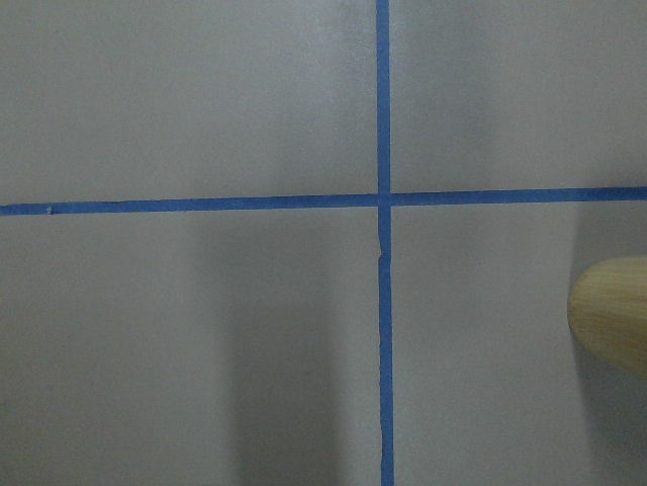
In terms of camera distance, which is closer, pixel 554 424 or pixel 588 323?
pixel 588 323

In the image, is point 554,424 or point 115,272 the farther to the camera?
point 115,272

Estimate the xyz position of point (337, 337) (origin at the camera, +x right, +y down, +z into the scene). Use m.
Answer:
(0.010, 0.077, 0.372)

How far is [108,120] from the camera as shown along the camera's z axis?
397 mm

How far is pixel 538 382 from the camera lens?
1.160 feet

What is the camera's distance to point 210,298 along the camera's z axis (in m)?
0.384

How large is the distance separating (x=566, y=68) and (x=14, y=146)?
1.512ft

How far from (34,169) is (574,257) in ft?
1.472

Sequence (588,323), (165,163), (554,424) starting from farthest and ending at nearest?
(165,163)
(554,424)
(588,323)

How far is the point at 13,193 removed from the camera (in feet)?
1.334

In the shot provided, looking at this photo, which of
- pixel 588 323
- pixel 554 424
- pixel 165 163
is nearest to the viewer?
pixel 588 323

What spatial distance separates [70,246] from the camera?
399mm

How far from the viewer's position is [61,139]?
40.2cm

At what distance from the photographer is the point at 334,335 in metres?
0.372

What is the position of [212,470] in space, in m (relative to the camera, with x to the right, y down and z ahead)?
(-0.091, 0.187, 0.381)

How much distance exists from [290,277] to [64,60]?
27.3cm

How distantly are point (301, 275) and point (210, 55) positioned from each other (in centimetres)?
19.8

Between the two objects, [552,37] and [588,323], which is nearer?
[588,323]

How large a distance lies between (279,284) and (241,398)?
98 mm

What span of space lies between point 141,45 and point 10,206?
0.180m

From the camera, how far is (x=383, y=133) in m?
0.371

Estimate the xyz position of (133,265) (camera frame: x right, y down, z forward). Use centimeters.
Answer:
(-16.0, 2.0, 39.2)

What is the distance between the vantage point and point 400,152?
36.9 cm
